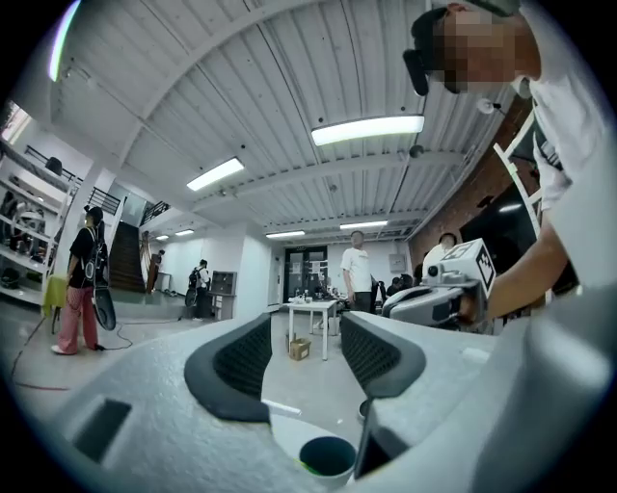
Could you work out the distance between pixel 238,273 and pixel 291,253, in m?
2.014m

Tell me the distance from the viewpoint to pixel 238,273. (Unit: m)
3.594m

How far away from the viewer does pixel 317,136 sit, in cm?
136.1cm

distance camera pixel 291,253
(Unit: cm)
511.3cm

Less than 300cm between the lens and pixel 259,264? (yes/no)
no

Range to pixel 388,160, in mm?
1883mm

